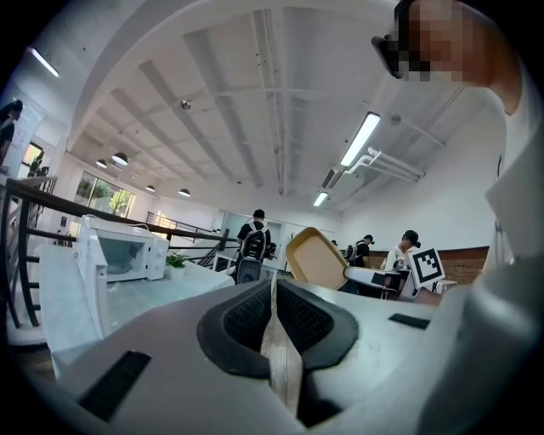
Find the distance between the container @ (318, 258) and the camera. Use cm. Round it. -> 30 cm
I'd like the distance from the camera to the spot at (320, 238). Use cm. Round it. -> 32 cm
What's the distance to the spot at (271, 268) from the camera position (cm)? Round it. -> 212 cm
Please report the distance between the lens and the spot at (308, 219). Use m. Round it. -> 5.72 m
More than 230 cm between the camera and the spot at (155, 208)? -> yes
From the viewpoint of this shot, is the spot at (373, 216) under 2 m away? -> no
